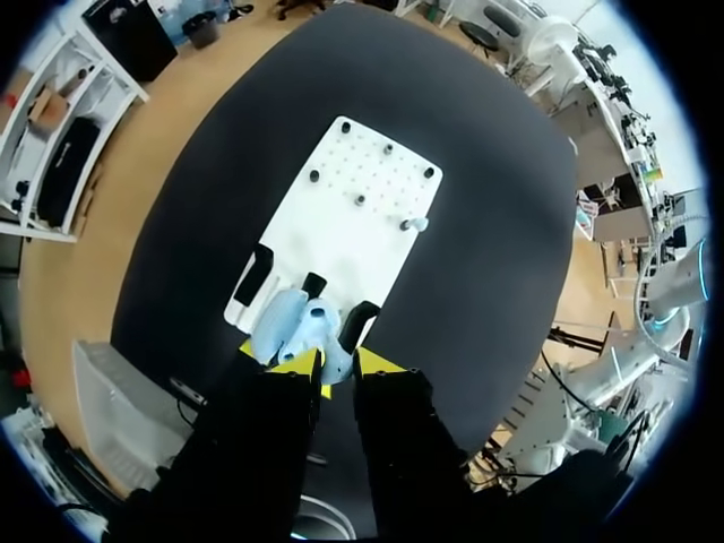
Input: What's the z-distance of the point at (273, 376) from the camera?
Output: 0.085 meters
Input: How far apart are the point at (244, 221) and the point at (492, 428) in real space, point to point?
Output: 0.498 meters
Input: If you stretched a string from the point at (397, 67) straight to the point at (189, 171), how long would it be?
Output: 0.366 meters
